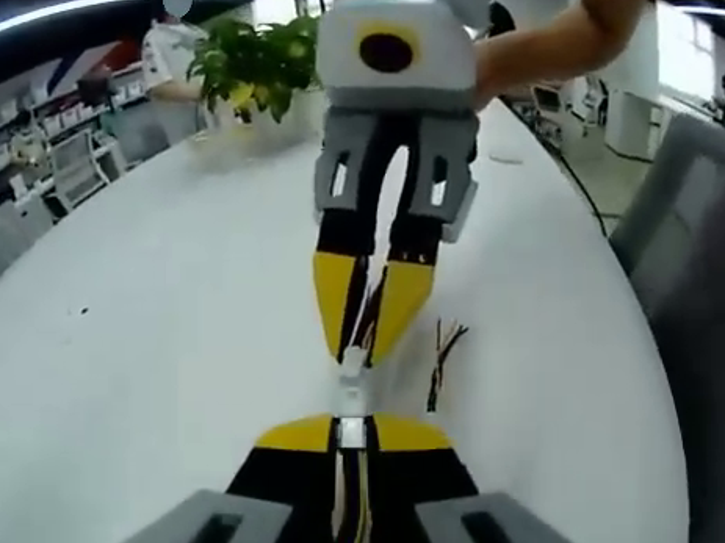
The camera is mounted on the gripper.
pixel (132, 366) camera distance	23.5 centimeters
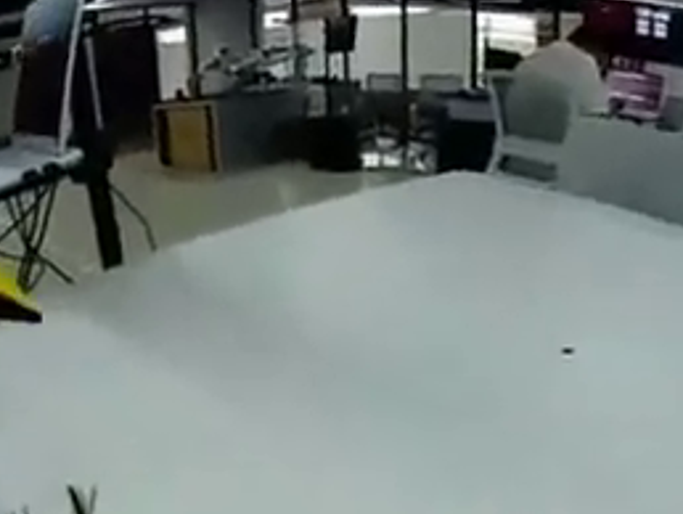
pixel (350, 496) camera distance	28.7 centimeters
